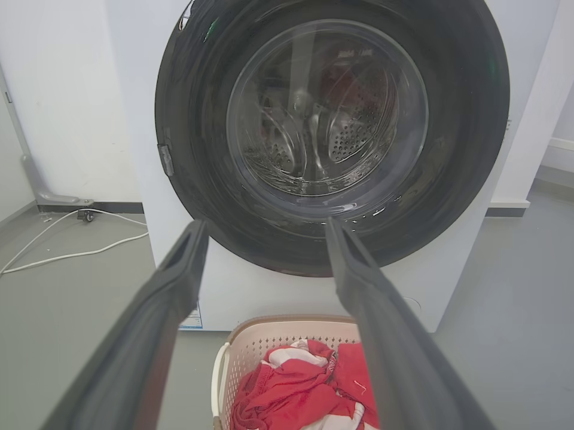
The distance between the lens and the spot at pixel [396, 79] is 41.8 cm.
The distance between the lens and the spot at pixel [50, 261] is 90.2 cm.
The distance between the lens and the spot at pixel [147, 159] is 45.2 cm.
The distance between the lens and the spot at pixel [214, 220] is 47.5 cm.
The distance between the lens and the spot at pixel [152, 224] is 51.8 cm.
